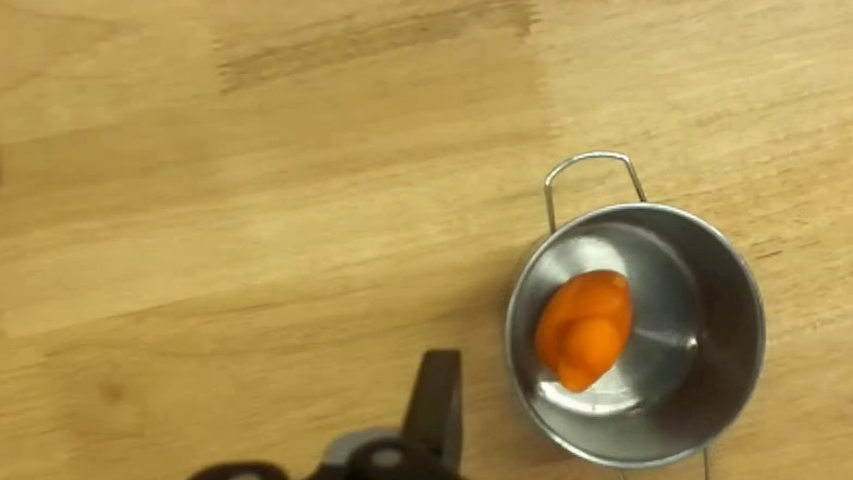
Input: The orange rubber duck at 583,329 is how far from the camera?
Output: ~29.8 cm
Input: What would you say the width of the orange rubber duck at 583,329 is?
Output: ~3.4 cm
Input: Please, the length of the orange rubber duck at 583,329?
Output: ~4.8 cm
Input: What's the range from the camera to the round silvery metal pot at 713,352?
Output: ~33.1 cm
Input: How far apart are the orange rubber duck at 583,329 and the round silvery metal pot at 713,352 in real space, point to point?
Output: ~6.6 cm
